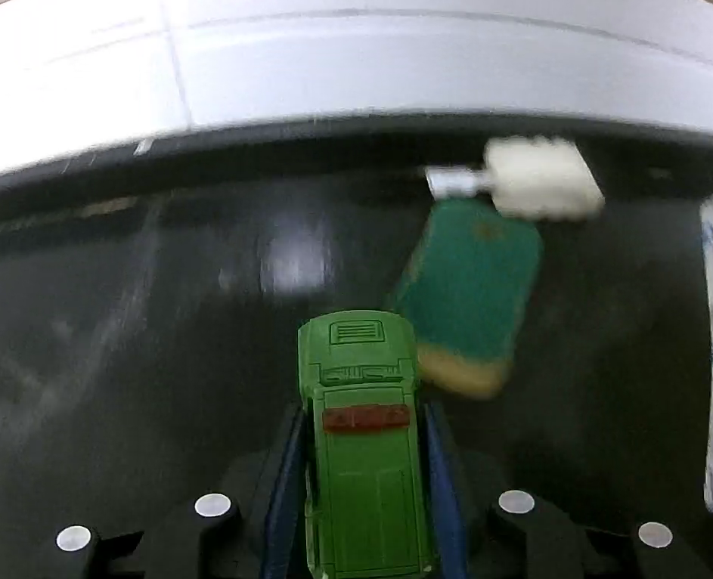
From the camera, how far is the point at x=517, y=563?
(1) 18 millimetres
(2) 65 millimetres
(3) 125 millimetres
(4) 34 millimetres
(2) 65 millimetres
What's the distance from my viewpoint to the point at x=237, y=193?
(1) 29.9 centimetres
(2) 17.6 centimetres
(1) 29.9 centimetres
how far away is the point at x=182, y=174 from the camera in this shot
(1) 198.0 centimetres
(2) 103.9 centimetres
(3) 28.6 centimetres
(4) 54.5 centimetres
(3) 28.6 centimetres
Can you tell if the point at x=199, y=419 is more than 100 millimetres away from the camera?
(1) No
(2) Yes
(2) Yes
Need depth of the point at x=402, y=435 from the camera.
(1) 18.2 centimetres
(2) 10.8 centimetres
(2) 10.8 centimetres
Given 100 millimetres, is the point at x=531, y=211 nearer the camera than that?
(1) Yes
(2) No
(2) No
